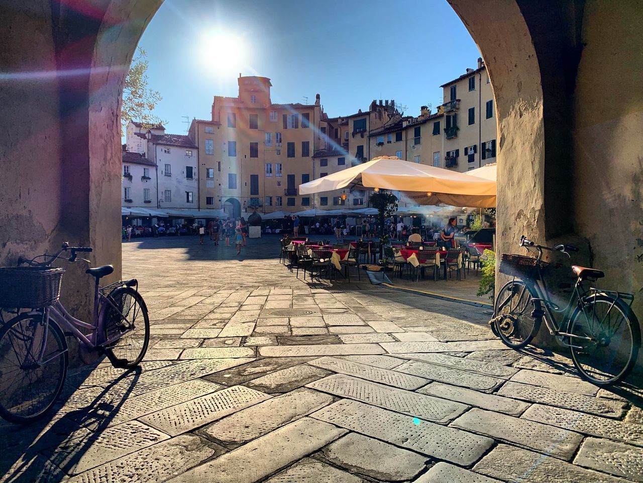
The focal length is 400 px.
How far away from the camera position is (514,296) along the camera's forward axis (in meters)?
4.31

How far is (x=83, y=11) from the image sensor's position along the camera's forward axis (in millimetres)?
3492

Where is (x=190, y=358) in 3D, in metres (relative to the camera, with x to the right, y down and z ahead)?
(-1.21, 1.08, 3.74)

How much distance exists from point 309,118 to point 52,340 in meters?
46.2

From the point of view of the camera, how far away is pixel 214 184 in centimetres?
4650

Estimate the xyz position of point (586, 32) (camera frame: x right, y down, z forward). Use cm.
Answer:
(247, -193, 376)

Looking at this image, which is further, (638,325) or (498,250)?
(498,250)

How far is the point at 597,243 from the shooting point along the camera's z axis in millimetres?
3730

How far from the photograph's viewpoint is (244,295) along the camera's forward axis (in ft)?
23.9

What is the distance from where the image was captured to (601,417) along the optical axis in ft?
8.64

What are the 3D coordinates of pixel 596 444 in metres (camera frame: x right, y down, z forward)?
(1.57, 1.15, 2.30)

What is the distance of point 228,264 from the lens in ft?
41.8

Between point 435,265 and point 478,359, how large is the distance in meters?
5.39

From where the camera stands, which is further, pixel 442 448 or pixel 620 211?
pixel 620 211

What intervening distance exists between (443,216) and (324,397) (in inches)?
1182

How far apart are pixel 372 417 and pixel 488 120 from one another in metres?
29.3

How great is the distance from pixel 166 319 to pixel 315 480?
13.0 ft

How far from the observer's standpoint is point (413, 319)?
5.34 meters

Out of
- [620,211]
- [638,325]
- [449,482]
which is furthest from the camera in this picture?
[620,211]

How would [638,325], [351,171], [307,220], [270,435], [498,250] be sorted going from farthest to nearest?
[307,220] > [351,171] > [498,250] > [638,325] > [270,435]

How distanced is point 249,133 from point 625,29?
45.9m

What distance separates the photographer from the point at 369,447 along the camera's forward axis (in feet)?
7.36
